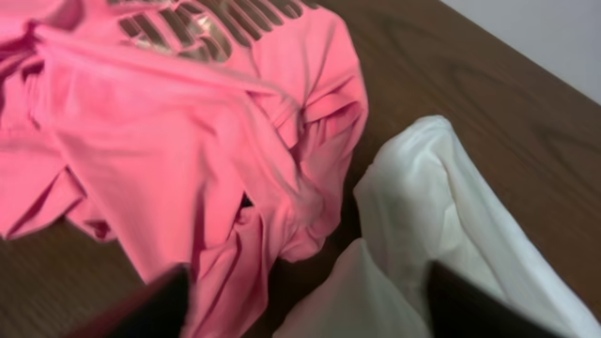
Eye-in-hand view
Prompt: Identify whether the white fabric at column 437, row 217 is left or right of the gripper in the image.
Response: right

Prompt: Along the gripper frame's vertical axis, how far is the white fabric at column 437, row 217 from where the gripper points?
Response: 5.0 cm down

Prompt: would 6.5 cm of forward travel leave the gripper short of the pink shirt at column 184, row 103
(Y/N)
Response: Y

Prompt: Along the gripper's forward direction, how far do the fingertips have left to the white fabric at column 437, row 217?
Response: 10.4 cm

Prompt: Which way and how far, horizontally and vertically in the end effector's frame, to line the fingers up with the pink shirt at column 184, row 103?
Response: 6.8 cm to the left / 2.9 cm up

